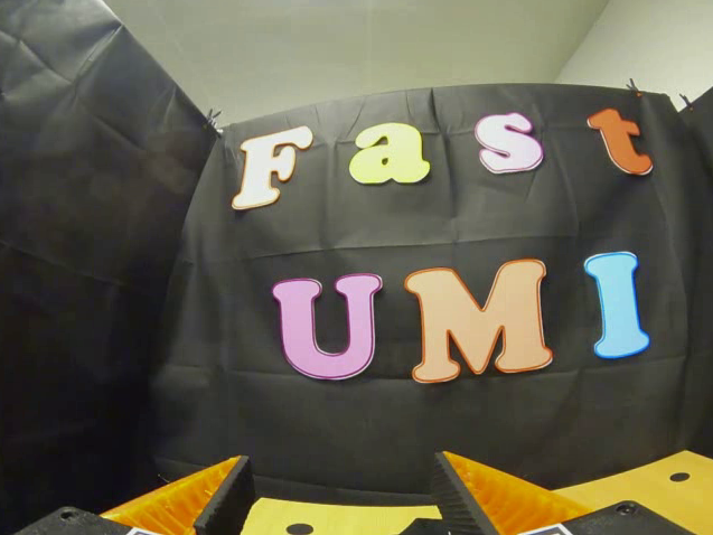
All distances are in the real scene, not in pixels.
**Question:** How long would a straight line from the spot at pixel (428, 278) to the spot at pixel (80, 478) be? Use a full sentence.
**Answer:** Between the spot at pixel (428, 278) and the spot at pixel (80, 478), the distance is 989mm.

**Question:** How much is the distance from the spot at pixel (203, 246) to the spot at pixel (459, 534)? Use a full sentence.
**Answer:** A string stretched from the spot at pixel (203, 246) to the spot at pixel (459, 534) would measure 1144mm.

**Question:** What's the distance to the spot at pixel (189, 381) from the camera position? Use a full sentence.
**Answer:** In this image, the depth of the spot at pixel (189, 381) is roughly 893mm.

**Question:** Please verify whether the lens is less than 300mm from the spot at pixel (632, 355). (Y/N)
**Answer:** N

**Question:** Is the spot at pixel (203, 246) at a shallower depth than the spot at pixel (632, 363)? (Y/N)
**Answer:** N

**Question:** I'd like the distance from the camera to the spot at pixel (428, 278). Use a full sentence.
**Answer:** The z-distance from the camera to the spot at pixel (428, 278) is 818mm.

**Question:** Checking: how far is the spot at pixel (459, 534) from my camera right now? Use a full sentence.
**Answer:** In this image, the depth of the spot at pixel (459, 534) is roughly 83mm.

